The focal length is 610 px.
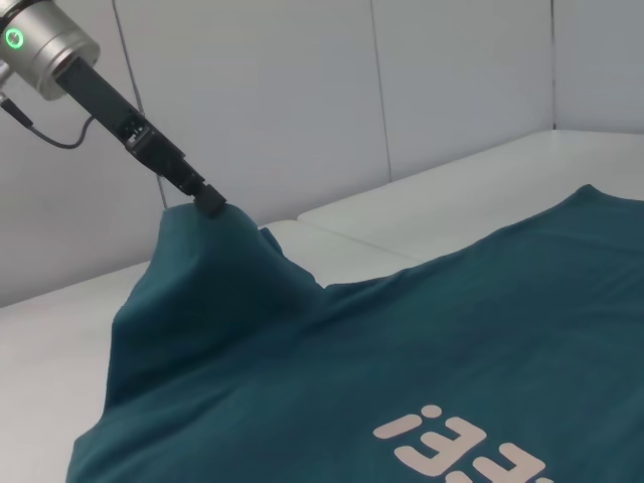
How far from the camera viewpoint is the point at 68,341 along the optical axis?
2.111 feet

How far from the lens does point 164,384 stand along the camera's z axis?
0.49 meters

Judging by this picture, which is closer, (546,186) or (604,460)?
(604,460)

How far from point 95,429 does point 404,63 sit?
2.556 ft

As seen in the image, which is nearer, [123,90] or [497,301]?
[497,301]

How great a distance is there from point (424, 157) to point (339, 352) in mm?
655

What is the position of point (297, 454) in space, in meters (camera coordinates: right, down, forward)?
(-0.020, 0.136, 0.396)

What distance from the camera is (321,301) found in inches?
23.01

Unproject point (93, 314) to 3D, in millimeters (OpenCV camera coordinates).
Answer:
(-269, 81, 704)

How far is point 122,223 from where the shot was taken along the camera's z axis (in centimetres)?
85.4

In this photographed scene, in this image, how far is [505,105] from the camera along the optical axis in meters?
1.16

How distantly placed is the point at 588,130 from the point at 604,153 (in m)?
0.19

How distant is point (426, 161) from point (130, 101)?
1.718 ft

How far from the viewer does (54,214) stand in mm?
809

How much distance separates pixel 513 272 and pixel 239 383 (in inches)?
11.63

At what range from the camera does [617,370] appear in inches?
16.82

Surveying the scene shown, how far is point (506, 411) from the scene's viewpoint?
1.330ft

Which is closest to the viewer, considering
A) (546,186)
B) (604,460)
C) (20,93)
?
(604,460)

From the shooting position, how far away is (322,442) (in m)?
0.40

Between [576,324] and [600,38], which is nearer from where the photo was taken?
[576,324]

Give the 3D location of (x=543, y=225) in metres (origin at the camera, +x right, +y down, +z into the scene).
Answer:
(0.252, -0.021, 0.716)

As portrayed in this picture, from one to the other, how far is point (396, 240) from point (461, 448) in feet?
1.36

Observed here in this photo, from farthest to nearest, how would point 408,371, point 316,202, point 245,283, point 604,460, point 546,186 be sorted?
point 316,202
point 546,186
point 245,283
point 408,371
point 604,460
